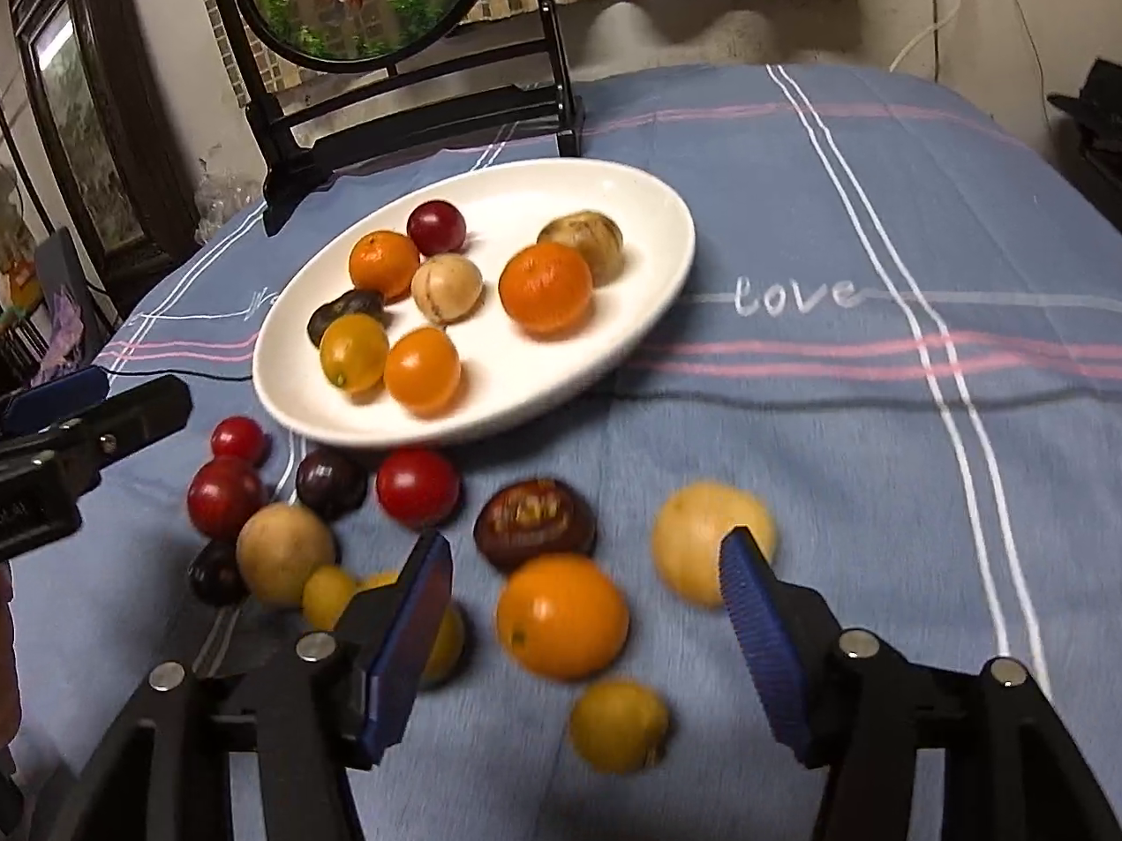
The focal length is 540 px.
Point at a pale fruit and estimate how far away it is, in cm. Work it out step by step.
Pixel: (696, 516)
Edge pixels: (663, 580), (755, 497)
Apparent size = √((755 − 663)² + (580 − 497)²) = 124 px
Actual size ≈ 3.7 cm
Depth = focal length × actual size ÷ apparent size = 540 × 3.7 ÷ 124 = 16.1 cm
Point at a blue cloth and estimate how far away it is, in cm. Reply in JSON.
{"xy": [995, 444], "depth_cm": 17.1}
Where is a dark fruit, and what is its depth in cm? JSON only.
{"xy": [417, 484], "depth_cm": 19.4}
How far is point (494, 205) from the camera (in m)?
0.361
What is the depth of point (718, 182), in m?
0.351
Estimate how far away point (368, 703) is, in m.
0.066
